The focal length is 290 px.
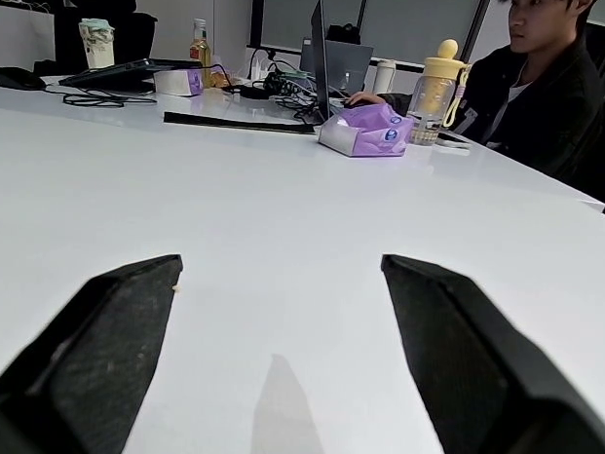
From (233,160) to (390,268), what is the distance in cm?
29.6

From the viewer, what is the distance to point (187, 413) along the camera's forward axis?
0.10 m

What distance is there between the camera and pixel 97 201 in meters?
0.22

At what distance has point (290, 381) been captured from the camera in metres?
0.12

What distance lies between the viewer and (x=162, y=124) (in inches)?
18.24

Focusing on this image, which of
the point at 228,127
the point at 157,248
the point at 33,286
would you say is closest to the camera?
the point at 33,286

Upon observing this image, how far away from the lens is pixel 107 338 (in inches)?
2.36

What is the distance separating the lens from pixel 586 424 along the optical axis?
41 mm

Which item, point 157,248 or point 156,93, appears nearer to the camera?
point 157,248

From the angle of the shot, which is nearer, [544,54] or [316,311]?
[316,311]

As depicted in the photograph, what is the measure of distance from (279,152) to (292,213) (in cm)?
19.2

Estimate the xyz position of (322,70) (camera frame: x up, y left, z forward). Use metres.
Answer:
(0.345, -0.045, 0.682)

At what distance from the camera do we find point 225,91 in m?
1.03

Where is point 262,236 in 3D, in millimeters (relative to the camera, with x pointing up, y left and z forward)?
(-7, 29, 211)

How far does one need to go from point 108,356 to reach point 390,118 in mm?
471

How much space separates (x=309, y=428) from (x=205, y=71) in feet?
3.46

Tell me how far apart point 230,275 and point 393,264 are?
10.2cm

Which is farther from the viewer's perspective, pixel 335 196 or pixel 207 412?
pixel 335 196

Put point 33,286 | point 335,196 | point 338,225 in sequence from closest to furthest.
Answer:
point 33,286
point 338,225
point 335,196

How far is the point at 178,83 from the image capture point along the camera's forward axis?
0.74m

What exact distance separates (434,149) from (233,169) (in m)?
0.45

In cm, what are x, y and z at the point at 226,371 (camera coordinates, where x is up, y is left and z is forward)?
(-5.8, 3.0, 11.5)

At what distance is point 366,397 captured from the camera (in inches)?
4.47
